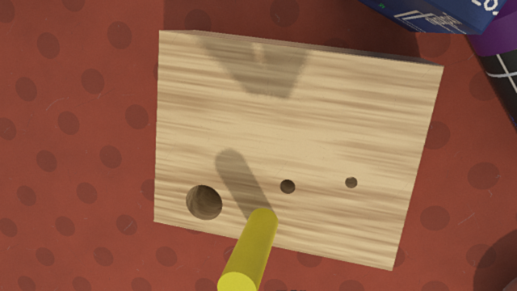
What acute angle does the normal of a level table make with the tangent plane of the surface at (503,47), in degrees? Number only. 30
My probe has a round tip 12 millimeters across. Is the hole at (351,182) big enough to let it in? No
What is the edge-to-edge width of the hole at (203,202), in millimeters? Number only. 22
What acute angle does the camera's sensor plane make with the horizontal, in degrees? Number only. 20
